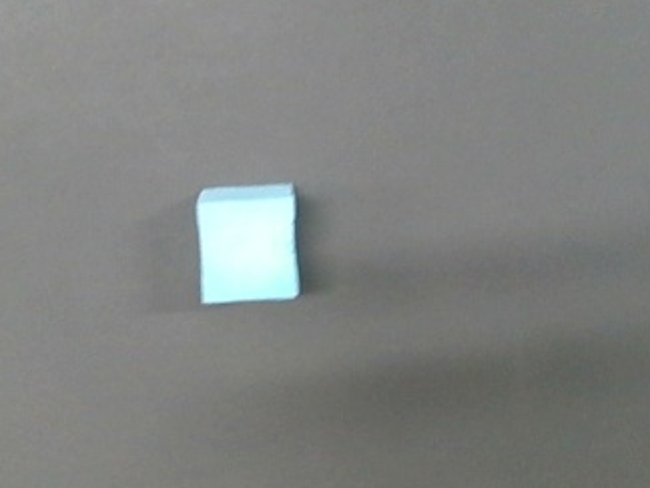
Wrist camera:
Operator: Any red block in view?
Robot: No
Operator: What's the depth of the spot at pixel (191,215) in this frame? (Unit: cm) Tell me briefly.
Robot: It's roughly 52.4 cm from the lens.
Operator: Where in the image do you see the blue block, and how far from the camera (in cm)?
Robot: (247,246), 46.2 cm
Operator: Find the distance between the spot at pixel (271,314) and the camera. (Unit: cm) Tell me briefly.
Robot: Approximately 54.0 cm.
